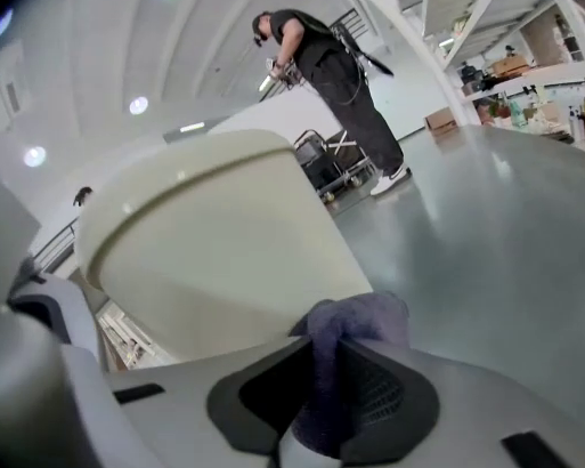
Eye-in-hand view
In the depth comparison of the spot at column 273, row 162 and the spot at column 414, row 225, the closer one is the spot at column 273, row 162.
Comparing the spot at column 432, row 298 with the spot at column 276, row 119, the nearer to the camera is the spot at column 432, row 298.
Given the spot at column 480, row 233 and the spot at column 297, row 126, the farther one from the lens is the spot at column 297, row 126.
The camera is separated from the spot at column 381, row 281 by 429 millimetres.
